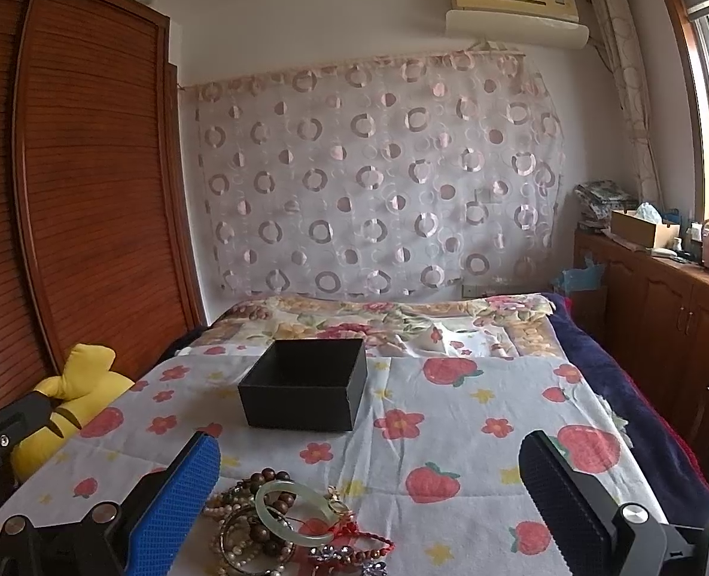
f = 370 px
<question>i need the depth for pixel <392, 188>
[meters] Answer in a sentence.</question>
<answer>The distance from the camera to pixel <392, 188> is 2.129 m.</answer>
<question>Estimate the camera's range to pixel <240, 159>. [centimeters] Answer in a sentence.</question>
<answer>The z-distance from the camera to pixel <240, 159> is 217.6 cm.</answer>
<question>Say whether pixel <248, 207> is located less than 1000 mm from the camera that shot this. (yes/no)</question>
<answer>no</answer>
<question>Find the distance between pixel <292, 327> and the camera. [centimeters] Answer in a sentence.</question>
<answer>From the viewpoint of this photo, pixel <292, 327> is 138.2 cm away.</answer>
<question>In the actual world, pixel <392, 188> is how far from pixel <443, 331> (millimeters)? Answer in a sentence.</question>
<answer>The segment joining pixel <392, 188> and pixel <443, 331> has a length of 1219 mm.</answer>
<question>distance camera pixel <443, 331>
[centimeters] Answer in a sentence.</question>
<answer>The distance from the camera to pixel <443, 331> is 115.8 cm.</answer>
